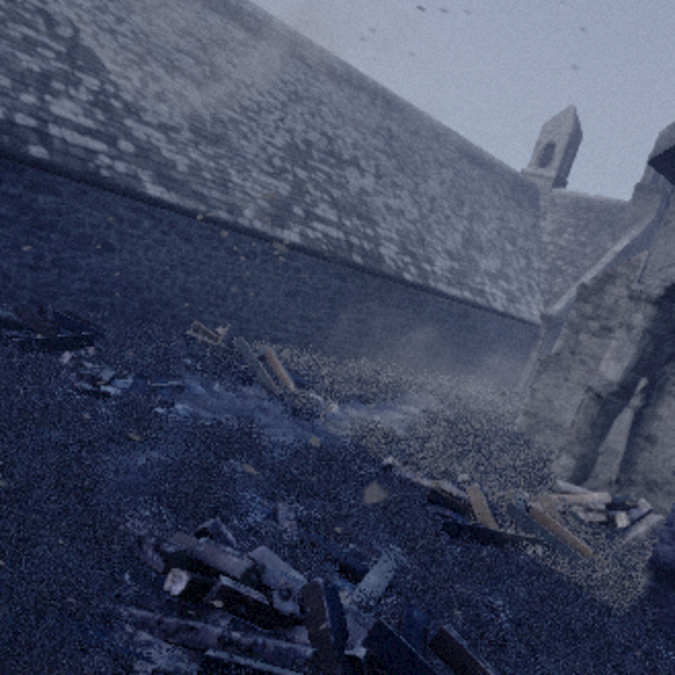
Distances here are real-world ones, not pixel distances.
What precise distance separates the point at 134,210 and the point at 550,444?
10.4 m

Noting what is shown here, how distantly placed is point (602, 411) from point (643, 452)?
1.31 meters

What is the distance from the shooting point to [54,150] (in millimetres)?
11451

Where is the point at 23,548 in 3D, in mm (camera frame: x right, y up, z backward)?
(-2319, -1564, -4891)

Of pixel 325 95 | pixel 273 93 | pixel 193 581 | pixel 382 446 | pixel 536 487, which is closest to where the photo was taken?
pixel 193 581

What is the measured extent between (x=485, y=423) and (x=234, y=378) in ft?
18.8

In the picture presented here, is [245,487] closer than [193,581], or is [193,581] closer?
[193,581]

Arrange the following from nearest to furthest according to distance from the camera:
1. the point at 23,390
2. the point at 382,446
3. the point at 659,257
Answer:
the point at 23,390
the point at 382,446
the point at 659,257

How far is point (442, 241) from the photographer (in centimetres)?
2093

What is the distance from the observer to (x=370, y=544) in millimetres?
6689

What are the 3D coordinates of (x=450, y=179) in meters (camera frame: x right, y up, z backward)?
(4.18, 5.82, -24.20)

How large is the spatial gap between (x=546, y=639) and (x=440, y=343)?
47.3ft

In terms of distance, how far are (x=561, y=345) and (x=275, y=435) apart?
8014 mm

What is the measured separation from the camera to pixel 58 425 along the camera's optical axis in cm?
738

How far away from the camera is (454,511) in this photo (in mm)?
8467

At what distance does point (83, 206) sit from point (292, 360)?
524 centimetres

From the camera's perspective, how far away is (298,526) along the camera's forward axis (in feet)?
22.3

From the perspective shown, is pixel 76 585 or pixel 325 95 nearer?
pixel 76 585

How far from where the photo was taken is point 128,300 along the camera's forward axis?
13.2 meters

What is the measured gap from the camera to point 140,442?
26.3ft

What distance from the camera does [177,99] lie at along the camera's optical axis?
48.8ft

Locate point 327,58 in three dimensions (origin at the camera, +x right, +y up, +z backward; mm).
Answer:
(-319, 9225, -21878)

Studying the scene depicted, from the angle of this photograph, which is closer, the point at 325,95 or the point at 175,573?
the point at 175,573
